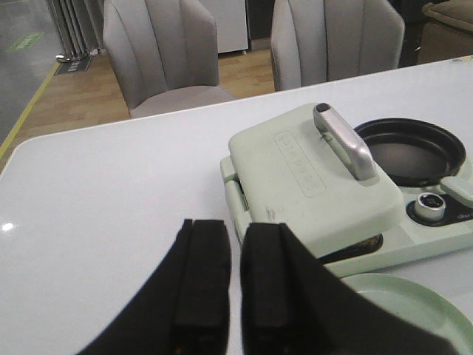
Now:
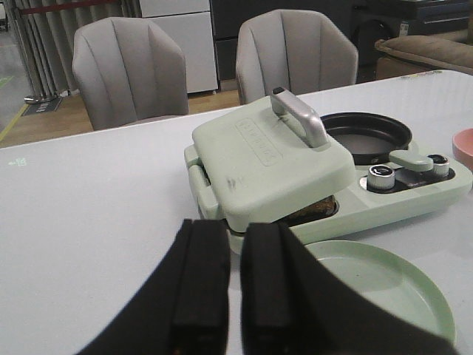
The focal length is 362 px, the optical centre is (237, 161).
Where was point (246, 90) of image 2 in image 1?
[281, 68]
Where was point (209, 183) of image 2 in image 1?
[247, 208]
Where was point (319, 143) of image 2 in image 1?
[366, 175]
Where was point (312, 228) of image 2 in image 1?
[354, 262]
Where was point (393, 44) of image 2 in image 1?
[443, 9]
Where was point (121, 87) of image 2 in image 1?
[152, 57]
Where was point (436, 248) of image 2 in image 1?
out of view
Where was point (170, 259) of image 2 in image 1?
on the gripper
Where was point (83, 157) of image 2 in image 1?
[119, 150]
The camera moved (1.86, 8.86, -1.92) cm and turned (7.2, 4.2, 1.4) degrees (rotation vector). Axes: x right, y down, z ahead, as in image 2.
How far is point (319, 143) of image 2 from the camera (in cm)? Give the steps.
Match in image 1: (366, 175)
Lens distortion: small
Corrected for the turn = (366, 175) rotated by (-7.2, -4.2, -1.4) degrees = (339, 217)
Parallax in y = 217 − 143 = 74 px
Pixels from centre = 217 − 161 = 56 px
Depth = (focal length × move down − pixels from centre × move ahead) ÷ parallax = (362 × 8.86 − 56 × (-1.92)) ÷ 74 = (3207.32 − (-107.52)) ÷ 74 = 3314.84 ÷ 74 = 44.8 cm
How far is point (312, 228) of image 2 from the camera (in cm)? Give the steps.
Match in image 1: (354, 262)
Lens distortion: small
Corrected for the turn = (354, 262) rotated by (-7.2, -4.2, -1.4) degrees = (333, 308)
Parallax in y = 308 − 228 = 80 px
Pixels from centre = 308 − 161 = 147 px
Depth = (focal length × move down − pixels from centre × move ahead) ÷ parallax = (362 × 8.86 − 147 × (-1.92)) ÷ 80 = (3207.32 − (-282.24)) ÷ 80 = 3489.56 ÷ 80 = 43.6 cm
